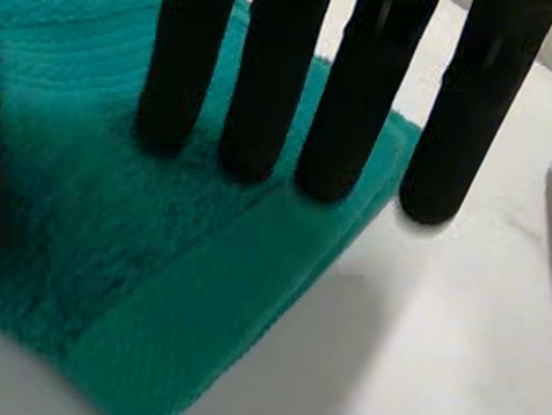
From the viewpoint, the point at (526, 190) is farther than the point at (273, 386) by approximately 17.9 centimeters.
From the viewpoint, the point at (518, 108) is farther than the point at (477, 366) by approximately 25.1 centimeters.
Measured from the camera, the point at (49, 203) is 13.7 centimeters away.
The camera is separated from the point at (93, 299) by 12.4 centimeters.
